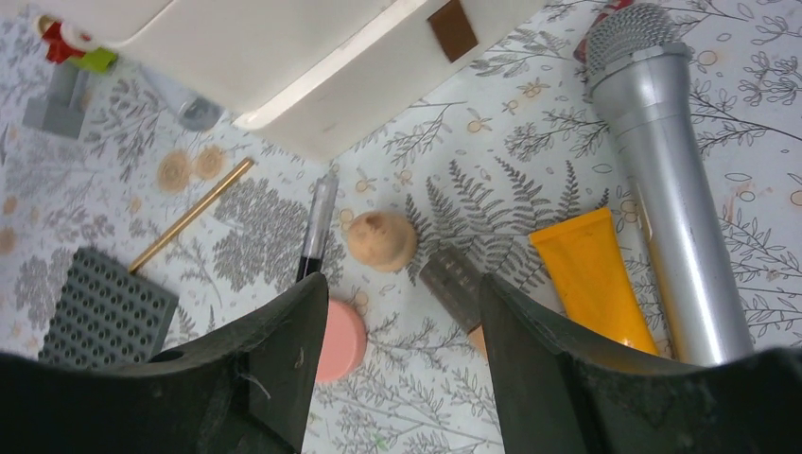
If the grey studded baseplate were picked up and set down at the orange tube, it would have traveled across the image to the right.
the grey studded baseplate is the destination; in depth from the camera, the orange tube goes farther
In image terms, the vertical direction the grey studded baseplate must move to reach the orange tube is up.
